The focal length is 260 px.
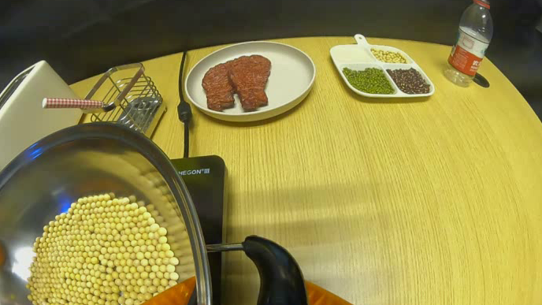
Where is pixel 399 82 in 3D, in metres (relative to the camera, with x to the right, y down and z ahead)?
(0.222, -0.140, 0.380)

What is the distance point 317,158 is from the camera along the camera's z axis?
0.312 m

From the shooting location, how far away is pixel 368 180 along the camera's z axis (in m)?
0.284

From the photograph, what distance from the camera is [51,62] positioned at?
43.9 centimetres

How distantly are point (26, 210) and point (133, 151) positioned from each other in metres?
0.170

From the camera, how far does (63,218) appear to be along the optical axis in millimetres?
177

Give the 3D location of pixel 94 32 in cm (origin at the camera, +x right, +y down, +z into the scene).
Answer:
(-38.6, -33.2, 41.1)

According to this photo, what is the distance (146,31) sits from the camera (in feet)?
1.487

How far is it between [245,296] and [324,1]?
1.838 feet

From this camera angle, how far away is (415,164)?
29.0 centimetres

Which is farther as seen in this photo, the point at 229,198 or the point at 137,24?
the point at 137,24

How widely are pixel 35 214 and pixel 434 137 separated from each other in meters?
0.513

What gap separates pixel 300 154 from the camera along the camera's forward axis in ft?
1.045

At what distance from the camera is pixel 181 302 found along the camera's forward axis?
0.314 feet

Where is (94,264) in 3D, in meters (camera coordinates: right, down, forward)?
(-0.143, 0.102, 0.149)

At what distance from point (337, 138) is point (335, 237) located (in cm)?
14.9

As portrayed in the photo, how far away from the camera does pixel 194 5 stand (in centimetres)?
41.1

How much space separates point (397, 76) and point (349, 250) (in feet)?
1.120

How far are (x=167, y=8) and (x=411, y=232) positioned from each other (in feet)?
1.933

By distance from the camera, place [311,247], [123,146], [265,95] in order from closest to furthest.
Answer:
[123,146] < [311,247] < [265,95]

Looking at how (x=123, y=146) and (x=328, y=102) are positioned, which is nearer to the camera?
(x=123, y=146)

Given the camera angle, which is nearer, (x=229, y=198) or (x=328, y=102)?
(x=229, y=198)

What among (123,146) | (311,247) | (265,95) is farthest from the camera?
(265,95)
